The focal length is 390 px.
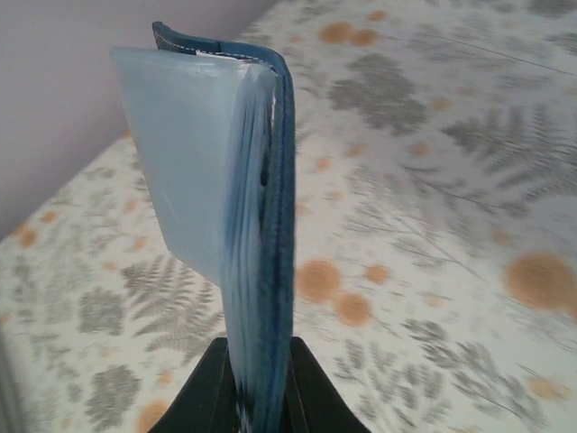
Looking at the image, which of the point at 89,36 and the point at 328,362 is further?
the point at 89,36

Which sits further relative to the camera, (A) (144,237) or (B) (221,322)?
(A) (144,237)

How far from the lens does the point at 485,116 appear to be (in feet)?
1.271

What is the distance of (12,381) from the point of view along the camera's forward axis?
1.304ft

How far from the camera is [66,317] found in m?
0.413

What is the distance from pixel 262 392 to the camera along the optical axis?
6.4 centimetres

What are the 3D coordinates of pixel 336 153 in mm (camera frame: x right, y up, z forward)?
(49, 66, 414)

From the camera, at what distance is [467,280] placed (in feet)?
1.064

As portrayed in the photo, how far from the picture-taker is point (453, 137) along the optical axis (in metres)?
0.386

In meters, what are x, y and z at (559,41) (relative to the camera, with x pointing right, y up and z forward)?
(0.265, 0.171, 0.404)

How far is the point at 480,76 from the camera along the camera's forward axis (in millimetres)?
410

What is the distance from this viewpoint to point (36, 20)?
412mm

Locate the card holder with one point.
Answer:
(272, 198)

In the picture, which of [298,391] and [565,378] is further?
[565,378]

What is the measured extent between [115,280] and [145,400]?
13.5 centimetres

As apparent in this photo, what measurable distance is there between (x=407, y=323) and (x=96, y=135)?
0.476 m

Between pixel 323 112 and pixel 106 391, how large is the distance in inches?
14.58

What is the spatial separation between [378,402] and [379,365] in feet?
0.089
